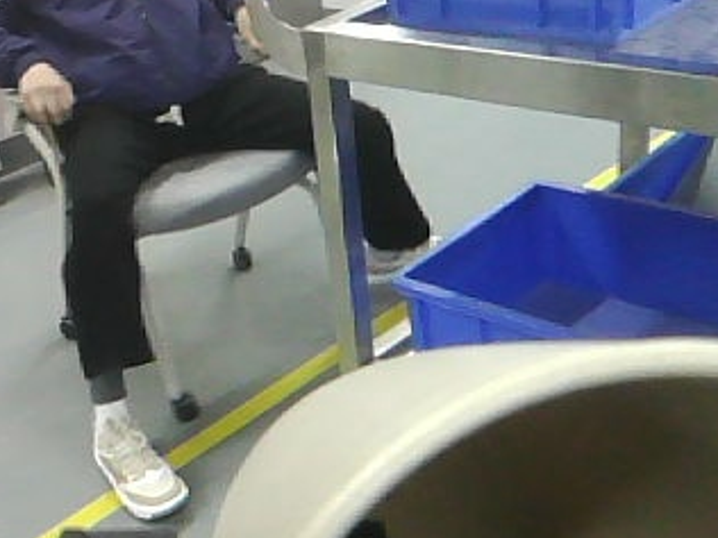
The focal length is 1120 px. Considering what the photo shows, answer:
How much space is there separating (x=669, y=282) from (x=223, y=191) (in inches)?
34.82

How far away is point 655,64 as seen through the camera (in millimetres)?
1141

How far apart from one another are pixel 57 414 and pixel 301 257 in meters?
0.805

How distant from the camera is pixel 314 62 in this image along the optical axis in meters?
1.390

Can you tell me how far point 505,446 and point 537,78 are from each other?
1.087 meters

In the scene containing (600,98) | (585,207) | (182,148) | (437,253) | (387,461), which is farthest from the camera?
(182,148)

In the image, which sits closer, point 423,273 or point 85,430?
point 423,273

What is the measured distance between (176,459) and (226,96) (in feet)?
2.380

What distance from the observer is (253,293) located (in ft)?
8.939

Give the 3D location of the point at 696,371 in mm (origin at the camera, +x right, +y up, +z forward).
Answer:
(27, -8, 96)

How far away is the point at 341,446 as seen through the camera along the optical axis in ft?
0.339

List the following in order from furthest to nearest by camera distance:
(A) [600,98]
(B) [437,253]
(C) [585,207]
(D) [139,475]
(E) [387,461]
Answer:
1. (D) [139,475]
2. (C) [585,207]
3. (B) [437,253]
4. (A) [600,98]
5. (E) [387,461]

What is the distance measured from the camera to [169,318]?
2649 mm

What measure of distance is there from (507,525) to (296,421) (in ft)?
0.117

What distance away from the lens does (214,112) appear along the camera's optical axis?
2.228 m

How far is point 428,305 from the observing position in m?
1.504

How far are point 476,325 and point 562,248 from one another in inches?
13.34

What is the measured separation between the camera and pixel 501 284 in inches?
66.34

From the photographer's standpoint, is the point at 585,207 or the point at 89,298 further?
the point at 89,298

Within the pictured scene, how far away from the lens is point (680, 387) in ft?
0.396

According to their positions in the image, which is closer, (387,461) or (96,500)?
(387,461)

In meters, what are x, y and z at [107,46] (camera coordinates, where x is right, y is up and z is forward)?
(-0.476, 0.425, 2.121)

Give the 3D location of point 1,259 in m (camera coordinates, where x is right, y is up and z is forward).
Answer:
(-1.005, 0.028, 3.081)
